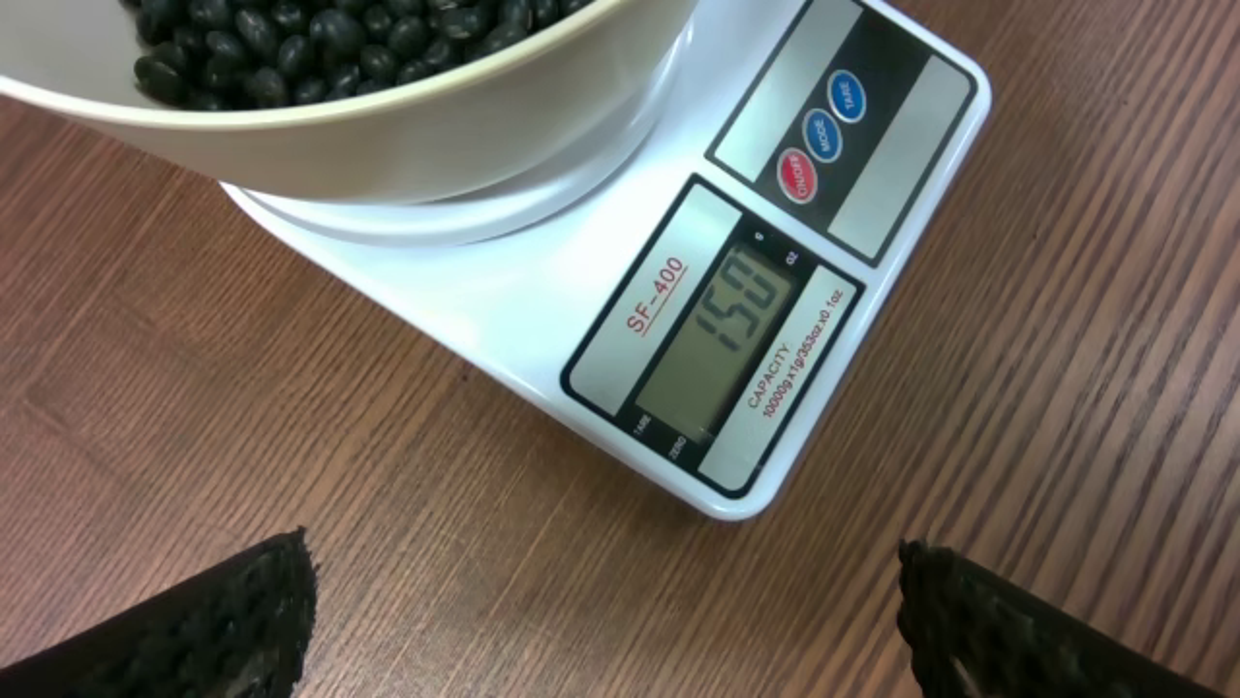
(1) Would cropping away the right half of this picture keep the part of the white bowl at column 411, row 144 in view?
Solution: yes
(2) Which of the red button at column 799, row 175 or the display survives longer if the picture is cropped downward from its top?
Solution: the display
